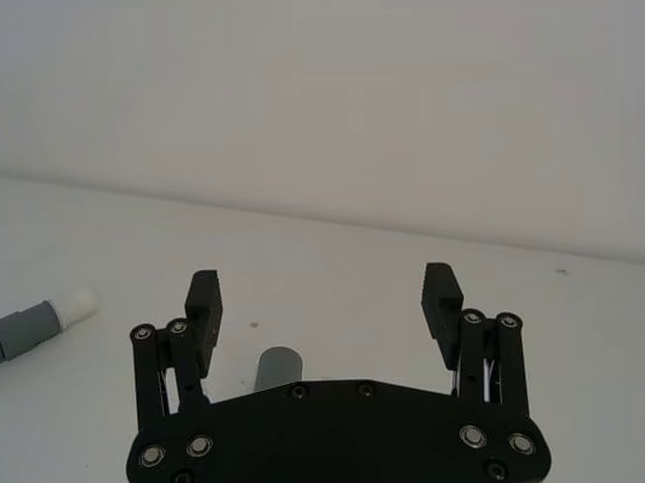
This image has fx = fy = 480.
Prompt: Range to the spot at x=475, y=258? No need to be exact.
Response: 45 centimetres

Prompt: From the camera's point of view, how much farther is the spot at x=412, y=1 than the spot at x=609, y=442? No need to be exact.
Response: 6 centimetres

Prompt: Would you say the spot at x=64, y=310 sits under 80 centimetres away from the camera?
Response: Yes

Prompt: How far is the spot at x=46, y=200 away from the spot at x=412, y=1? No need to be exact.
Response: 40 centimetres

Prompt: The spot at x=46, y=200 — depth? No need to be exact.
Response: 48 centimetres

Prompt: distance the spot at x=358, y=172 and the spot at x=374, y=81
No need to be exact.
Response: 9 centimetres

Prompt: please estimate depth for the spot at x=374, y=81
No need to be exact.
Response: 40 centimetres

